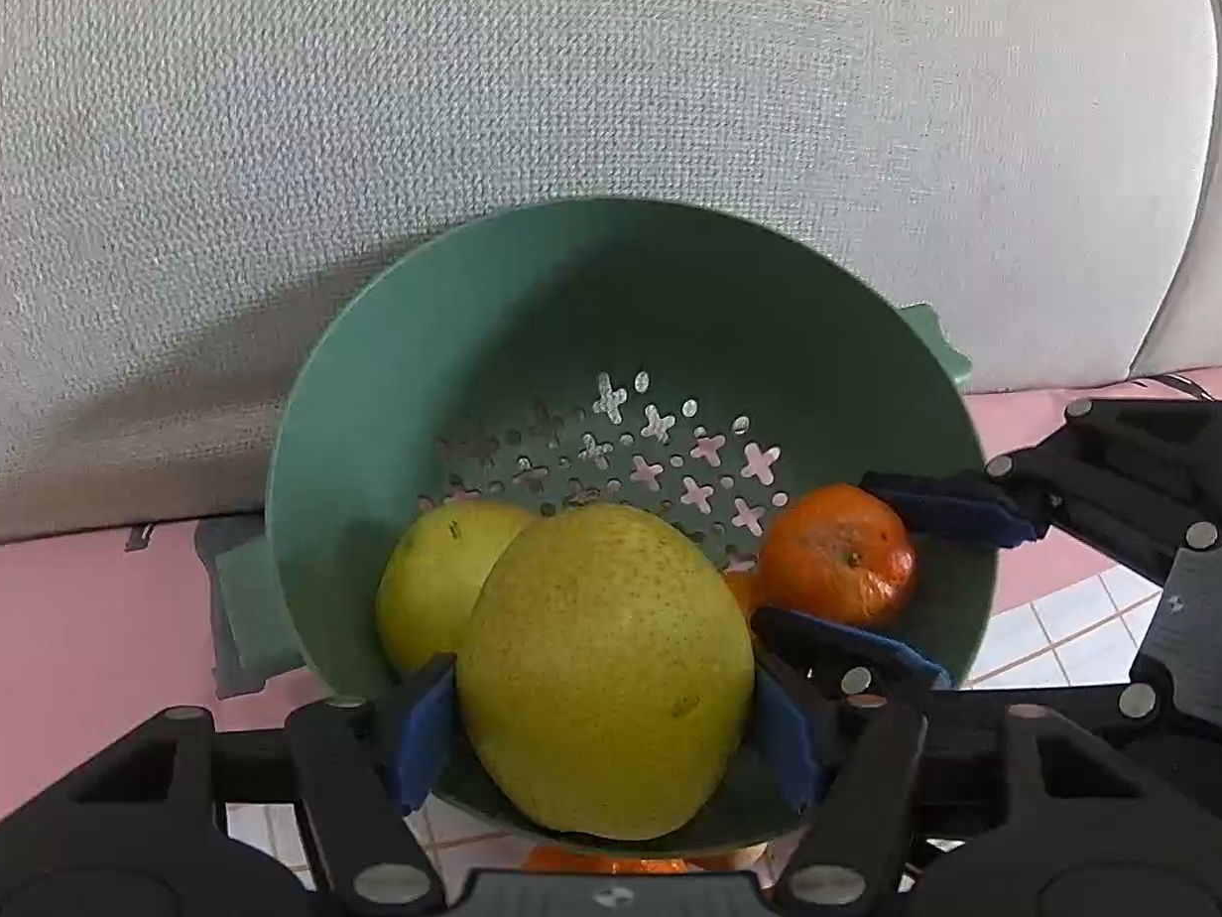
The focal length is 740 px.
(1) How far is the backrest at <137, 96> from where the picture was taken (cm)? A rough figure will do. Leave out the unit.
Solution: 17
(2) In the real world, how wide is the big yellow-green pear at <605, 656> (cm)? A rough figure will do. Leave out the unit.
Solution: 5
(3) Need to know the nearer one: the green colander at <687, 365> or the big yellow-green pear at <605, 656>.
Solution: big yellow-green pear
